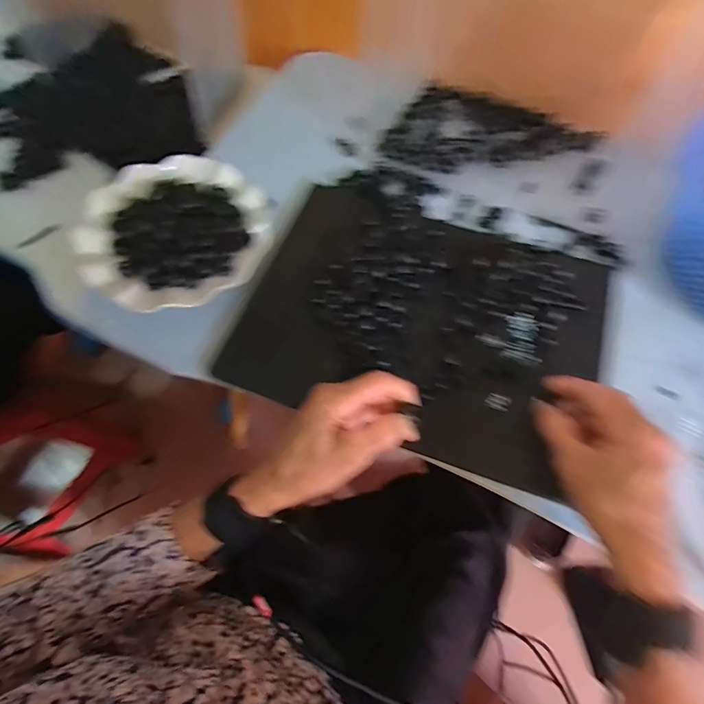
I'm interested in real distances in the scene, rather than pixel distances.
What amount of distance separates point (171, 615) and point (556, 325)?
1.378 ft

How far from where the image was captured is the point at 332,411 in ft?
0.97

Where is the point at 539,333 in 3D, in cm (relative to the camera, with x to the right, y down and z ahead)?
(17.4, -1.7, 37.8)

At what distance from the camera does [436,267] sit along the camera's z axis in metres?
0.41

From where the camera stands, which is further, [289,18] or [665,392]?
[289,18]

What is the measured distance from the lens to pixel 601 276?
40.4 centimetres

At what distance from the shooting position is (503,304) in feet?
1.29

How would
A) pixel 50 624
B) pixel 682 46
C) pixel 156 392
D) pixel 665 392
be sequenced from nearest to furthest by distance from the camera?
pixel 50 624, pixel 665 392, pixel 682 46, pixel 156 392

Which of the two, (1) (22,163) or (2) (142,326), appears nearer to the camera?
(2) (142,326)

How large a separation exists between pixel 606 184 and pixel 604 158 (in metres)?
0.04

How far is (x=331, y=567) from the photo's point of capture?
47.8 centimetres

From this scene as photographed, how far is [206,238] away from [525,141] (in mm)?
379

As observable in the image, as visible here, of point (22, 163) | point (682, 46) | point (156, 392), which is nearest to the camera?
point (682, 46)

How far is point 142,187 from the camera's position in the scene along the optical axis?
399mm

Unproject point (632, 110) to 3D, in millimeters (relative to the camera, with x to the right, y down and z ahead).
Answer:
(314, -270, 457)

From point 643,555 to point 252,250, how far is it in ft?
1.27

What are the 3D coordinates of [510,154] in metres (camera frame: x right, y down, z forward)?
(0.184, -0.230, 0.474)

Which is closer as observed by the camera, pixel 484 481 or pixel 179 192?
pixel 484 481

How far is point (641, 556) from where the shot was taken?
0.24 m

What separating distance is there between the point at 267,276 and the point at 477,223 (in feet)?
0.77

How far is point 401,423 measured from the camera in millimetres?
310

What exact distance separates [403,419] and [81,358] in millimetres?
716

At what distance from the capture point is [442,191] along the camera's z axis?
1.542 ft
